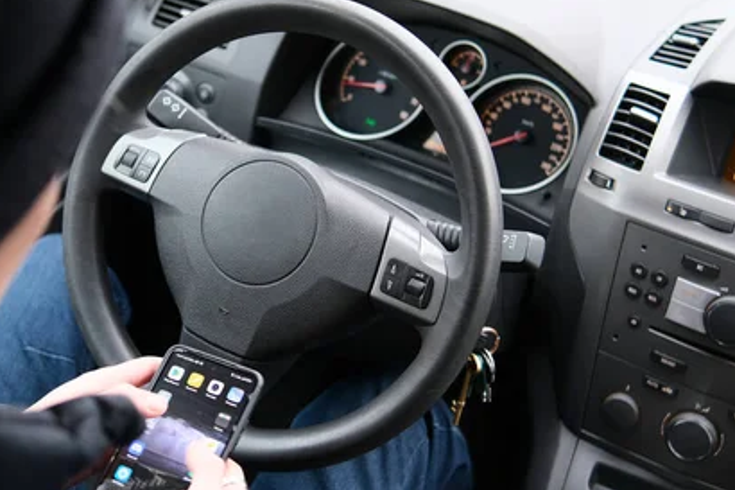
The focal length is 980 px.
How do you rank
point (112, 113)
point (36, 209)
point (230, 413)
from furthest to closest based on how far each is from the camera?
1. point (112, 113)
2. point (230, 413)
3. point (36, 209)

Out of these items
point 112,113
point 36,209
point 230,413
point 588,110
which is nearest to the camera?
point 36,209

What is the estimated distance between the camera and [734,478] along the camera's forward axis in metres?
1.26

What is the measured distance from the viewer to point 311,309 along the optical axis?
104 cm

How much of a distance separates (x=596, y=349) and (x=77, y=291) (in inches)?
25.8

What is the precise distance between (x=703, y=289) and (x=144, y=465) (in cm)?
68

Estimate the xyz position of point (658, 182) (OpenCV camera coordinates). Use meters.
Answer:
(0.35, -0.07, 1.18)

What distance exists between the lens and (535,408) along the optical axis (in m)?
1.46

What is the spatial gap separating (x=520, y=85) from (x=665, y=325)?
0.41 m

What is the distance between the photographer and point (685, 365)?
4.03 ft

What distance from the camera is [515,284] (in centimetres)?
134

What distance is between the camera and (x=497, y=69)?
1.44 meters

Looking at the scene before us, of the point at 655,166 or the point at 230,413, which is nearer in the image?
the point at 230,413

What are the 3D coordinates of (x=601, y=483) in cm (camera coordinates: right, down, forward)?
(32, 33, 140)

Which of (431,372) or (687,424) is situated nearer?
(431,372)

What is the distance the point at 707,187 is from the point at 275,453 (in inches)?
23.6

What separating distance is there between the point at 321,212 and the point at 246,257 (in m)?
0.09

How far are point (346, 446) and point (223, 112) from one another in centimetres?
75

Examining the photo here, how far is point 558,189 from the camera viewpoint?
138 centimetres

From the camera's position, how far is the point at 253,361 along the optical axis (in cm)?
107

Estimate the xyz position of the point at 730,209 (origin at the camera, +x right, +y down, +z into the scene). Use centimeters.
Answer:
(42, -4, 115)

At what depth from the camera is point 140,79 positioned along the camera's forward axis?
1.12 meters

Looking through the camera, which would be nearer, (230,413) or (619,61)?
(230,413)
